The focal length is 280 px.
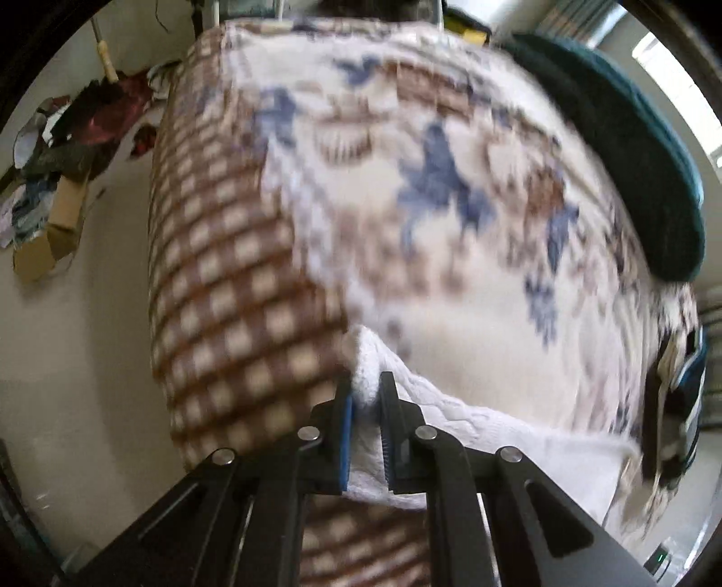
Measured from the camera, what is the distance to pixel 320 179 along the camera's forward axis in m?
0.174

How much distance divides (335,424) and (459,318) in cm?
12.1

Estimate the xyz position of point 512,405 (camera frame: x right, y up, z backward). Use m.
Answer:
(0.111, -0.073, -0.168)

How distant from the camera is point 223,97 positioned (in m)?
0.184

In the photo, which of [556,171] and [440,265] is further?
[556,171]

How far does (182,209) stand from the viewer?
6.25 inches

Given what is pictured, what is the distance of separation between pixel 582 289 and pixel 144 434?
0.884 metres

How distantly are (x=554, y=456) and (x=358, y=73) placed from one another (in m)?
0.440

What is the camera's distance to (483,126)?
0.247 meters

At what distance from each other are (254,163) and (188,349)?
0.442 ft

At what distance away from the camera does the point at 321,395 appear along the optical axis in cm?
14.2

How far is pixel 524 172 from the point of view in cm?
24.2

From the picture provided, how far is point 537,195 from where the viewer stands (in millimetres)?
238

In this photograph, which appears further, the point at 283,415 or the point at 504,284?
the point at 504,284

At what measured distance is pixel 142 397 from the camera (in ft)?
1.600

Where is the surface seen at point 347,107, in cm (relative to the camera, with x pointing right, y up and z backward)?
(-1.2, 18.2, -20.4)

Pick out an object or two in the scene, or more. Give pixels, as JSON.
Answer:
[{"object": "cardboard box", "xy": [58, 180]}, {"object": "dark teal garment", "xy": [632, 148]}]

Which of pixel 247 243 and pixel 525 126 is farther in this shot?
pixel 525 126
